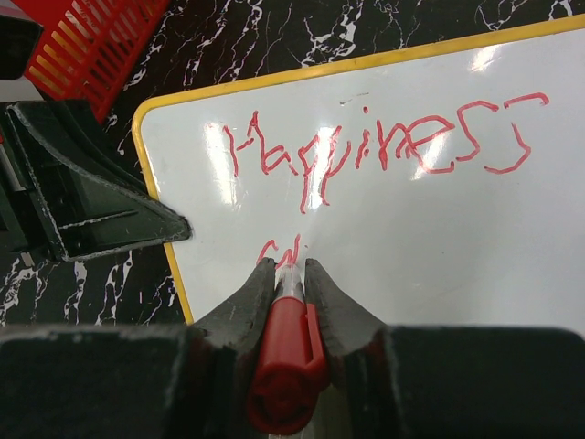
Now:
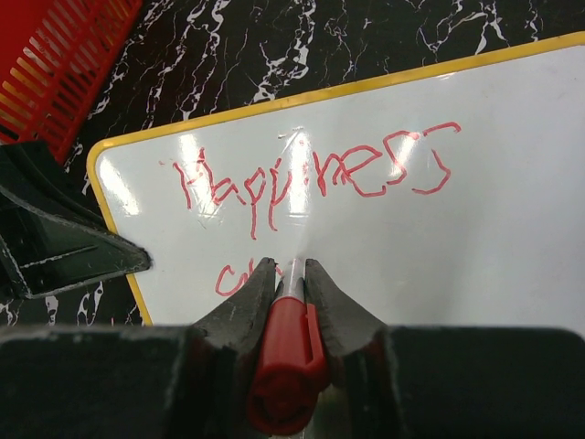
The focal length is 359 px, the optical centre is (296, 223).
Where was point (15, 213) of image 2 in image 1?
[55, 171]
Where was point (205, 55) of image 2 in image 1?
[246, 29]
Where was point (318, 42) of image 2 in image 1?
[367, 19]
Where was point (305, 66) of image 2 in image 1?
[352, 43]
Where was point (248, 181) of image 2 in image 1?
[302, 150]
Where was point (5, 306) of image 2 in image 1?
[35, 272]
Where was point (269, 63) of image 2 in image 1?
[313, 39]
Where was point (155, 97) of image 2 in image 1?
[193, 70]
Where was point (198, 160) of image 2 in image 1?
[250, 124]
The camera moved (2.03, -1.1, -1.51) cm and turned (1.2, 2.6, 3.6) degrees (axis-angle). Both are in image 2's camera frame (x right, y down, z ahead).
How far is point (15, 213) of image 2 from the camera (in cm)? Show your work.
Same point in image 1: (55, 171)
Lens distortion: small
With the camera's turn undone = (55, 171) rotated by (-1.2, -2.6, -3.6) degrees = (29, 193)
Parallax in y = 193 - 213 = -20 px
Pixels from centre = 193 - 223 = -30 px
Depth = (focal length * move down - pixels from centre * move ahead) / parallax = (359 * (-1.1) - (-30) * (-1.51)) / (-20) = (-394.9 - 45.3) / (-20) = -440.2 / (-20) = 22.0 cm
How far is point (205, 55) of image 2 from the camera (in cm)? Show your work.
Same point in image 1: (246, 29)
Lens distortion: small
With the camera's turn undone = (246, 29) rotated by (-1.2, -2.6, -3.6) degrees = (218, 41)
Parallax in y = 41 - 55 = -14 px
Pixels from centre = 41 - 223 = -182 px
Depth = (focal length * move down - pixels from centre * move ahead) / parallax = (359 * (-1.1) - (-182) * (-1.51)) / (-14) = (-394.9 - 274.82) / (-14) = -669.72 / (-14) = 47.8 cm
